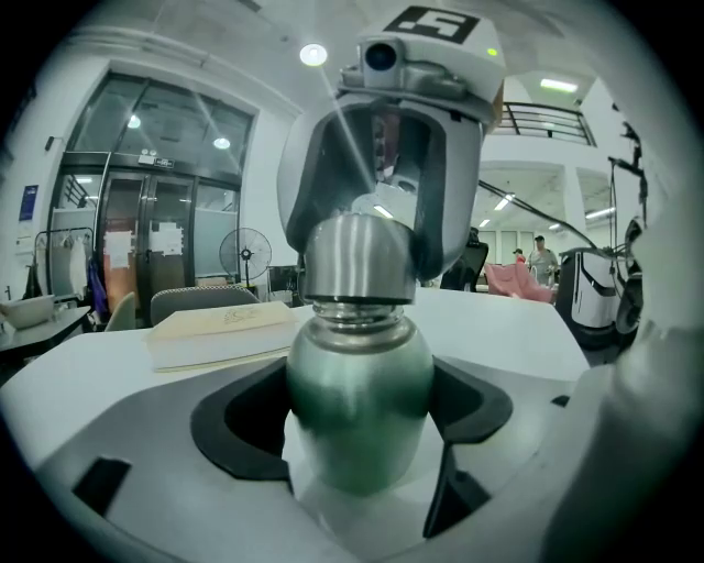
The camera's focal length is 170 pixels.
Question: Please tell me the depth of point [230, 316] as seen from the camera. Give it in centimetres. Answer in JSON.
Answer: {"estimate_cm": 22.6}

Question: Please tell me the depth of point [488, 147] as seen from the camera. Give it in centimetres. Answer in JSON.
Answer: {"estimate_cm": 211.8}

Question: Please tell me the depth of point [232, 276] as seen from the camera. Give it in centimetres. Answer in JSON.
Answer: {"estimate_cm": 262.5}

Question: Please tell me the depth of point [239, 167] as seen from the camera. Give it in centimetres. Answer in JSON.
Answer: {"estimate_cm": 261.8}

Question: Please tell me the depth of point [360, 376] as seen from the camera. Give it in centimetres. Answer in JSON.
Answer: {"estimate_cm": 6.0}

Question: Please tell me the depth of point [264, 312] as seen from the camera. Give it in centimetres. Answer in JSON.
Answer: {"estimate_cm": 25.2}

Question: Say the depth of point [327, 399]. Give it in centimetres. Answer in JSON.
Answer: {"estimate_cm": 6.0}

